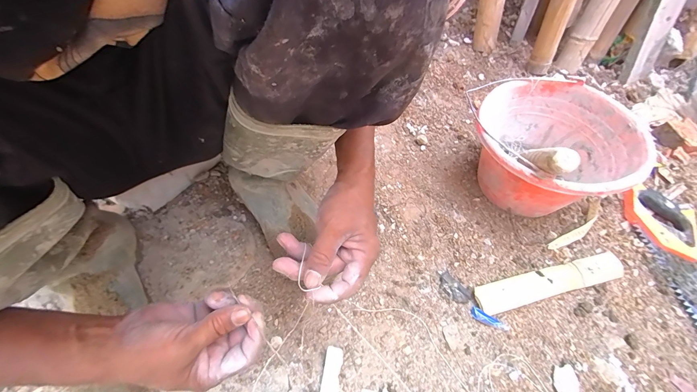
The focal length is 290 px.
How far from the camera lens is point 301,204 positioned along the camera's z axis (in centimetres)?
46.5

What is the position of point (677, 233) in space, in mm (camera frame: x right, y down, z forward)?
(563, 64, 502)

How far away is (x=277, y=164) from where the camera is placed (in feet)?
1.08

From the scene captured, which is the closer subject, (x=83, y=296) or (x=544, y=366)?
(x=83, y=296)

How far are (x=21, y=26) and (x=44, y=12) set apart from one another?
0.042ft

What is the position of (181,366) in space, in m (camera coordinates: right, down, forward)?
(-0.136, 0.140, 0.240)

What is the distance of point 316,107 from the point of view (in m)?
0.22

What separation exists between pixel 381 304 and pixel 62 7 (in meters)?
0.43

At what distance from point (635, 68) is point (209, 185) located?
104.0 centimetres

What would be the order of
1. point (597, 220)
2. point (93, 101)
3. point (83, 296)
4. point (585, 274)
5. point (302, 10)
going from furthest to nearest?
point (597, 220) > point (585, 274) > point (83, 296) > point (93, 101) > point (302, 10)

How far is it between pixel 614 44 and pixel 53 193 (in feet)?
3.87

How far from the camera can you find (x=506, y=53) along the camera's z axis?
81.4 cm

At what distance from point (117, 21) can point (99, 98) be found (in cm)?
11.1

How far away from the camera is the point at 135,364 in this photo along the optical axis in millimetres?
233

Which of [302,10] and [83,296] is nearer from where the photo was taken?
[302,10]

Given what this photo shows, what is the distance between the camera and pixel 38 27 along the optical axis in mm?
152

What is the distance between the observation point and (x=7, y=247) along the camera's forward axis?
19.7cm

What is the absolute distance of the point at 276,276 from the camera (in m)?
0.45

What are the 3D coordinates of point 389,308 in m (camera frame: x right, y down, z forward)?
(0.061, 0.167, 0.434)

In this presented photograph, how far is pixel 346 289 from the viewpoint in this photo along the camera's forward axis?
0.27 metres

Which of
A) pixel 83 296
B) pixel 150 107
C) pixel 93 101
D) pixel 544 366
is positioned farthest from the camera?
pixel 544 366

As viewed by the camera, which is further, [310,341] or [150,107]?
[310,341]

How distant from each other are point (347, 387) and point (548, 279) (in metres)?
0.34
